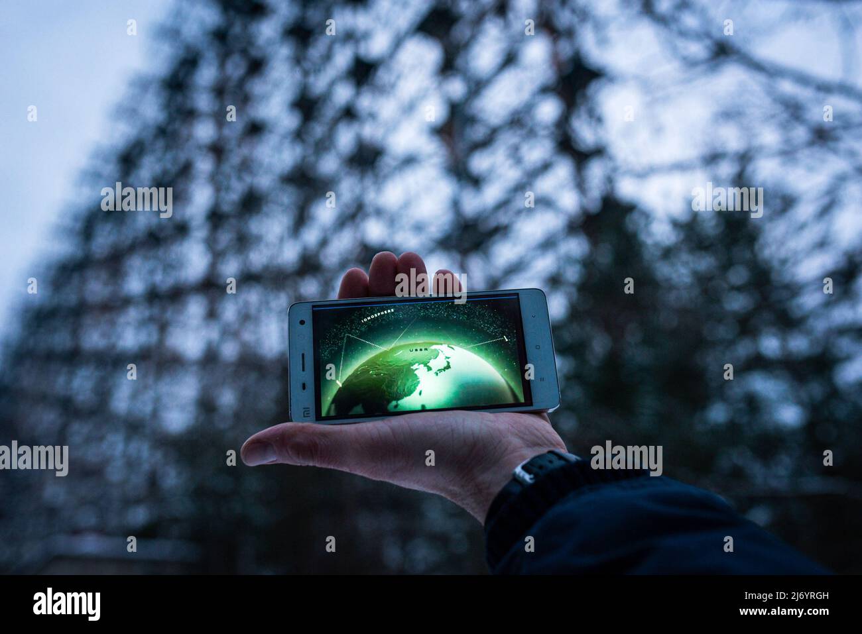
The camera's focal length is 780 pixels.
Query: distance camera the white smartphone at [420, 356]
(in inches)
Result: 16.0 in
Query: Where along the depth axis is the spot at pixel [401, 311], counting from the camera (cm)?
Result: 41.3 cm
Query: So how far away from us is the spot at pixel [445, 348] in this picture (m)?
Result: 0.407 m
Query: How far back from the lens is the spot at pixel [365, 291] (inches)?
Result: 16.9 in
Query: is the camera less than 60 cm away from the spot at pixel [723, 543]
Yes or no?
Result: yes
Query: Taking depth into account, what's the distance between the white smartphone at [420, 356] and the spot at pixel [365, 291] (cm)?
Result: 5.3 cm
